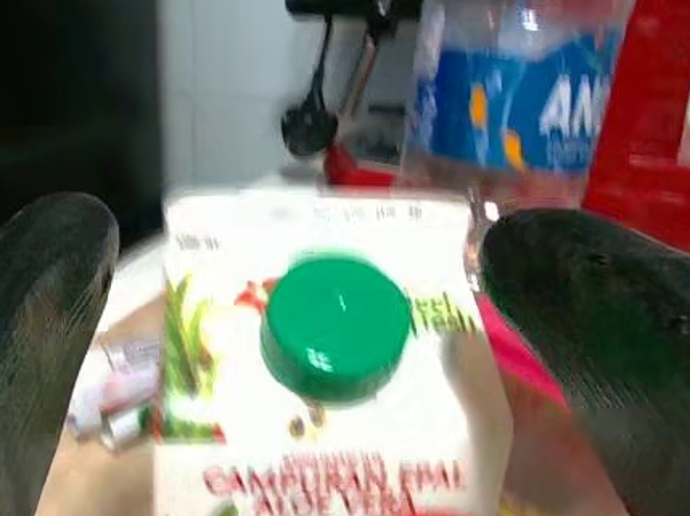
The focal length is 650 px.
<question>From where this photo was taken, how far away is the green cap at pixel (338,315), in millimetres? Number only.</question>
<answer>116</answer>
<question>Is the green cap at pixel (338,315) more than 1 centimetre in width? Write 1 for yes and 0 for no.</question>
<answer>1</answer>
